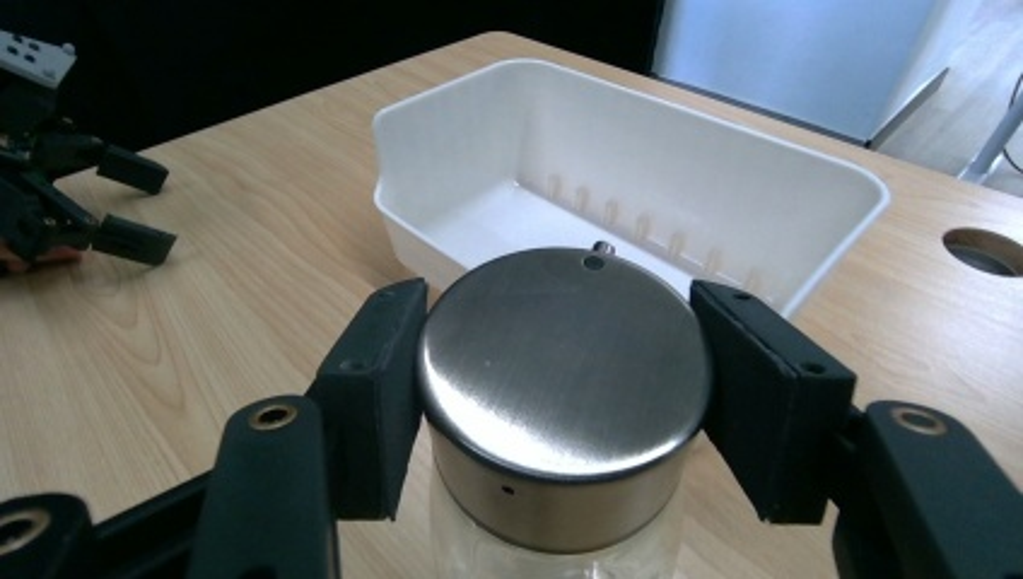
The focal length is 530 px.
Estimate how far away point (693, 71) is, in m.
1.904
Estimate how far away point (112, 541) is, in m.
0.058
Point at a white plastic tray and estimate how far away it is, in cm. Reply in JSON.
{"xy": [539, 158], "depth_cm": 37.1}
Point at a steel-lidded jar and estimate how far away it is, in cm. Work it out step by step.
Location: (565, 358)
Edges: (425, 400), (708, 400)
Span in the image = 708 - 425 = 283 px
True span: about 3.9 cm
Distance = focal length * true span / span in the image = 530 * 3.9 / 283 = 7.3 cm
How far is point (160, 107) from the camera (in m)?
1.036
